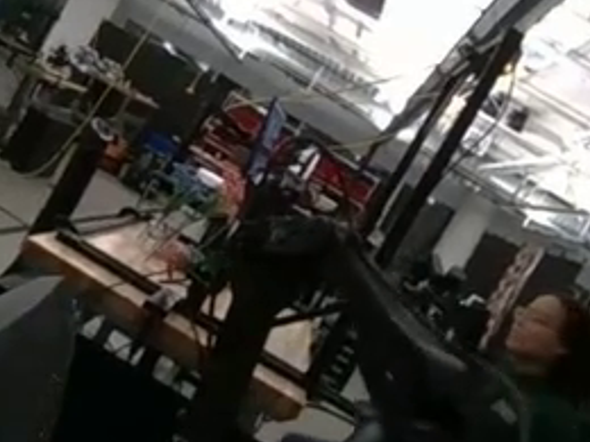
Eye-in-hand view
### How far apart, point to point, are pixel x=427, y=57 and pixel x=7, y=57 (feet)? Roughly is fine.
10 feet

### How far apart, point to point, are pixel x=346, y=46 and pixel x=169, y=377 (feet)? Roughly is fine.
13 feet

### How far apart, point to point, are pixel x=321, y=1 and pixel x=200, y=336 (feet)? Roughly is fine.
13 feet

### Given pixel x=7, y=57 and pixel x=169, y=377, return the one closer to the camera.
Pixel x=169, y=377

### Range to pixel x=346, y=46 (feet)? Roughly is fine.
17 feet

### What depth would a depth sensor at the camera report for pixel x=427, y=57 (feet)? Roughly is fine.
17 feet

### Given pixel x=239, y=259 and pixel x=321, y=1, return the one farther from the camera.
Pixel x=321, y=1

